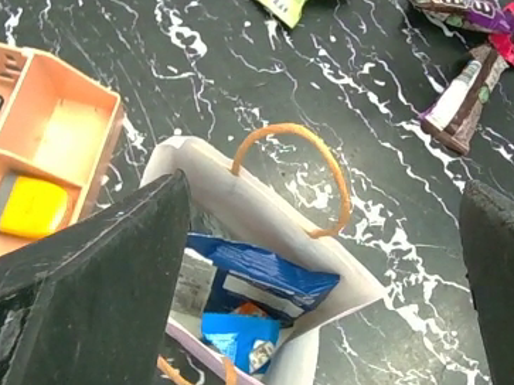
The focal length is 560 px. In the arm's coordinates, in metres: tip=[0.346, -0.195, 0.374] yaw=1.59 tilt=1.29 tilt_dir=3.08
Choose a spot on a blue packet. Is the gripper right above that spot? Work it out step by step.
Blue packet: at (257, 275)
Going straight down, the gripper lands at: (231, 296)
Offset right in the image ≈ 0.007 m
Offset up in the image ≈ 0.003 m
Image right, in the arm's axes = (cos(yaw), sin(yaw)) = (cos(1.59), sin(1.59)) = (-0.019, 1.000)
Image up, in the arm's axes = (-sin(yaw), cos(yaw)) = (-1.000, -0.019)
Move = offset right × image right + offset up × image up = 0.007 × (-0.019, 1.000) + 0.003 × (-1.000, -0.019) = (-0.003, 0.007) m
Target = tip + move = (0.346, -0.195) + (-0.003, 0.007) = (0.343, -0.188) m
Length of the move = √((-0.003)² + 0.007²) = 0.008 m
Lined up (within 0.02 m)? 0.008 < 0.02, so yes
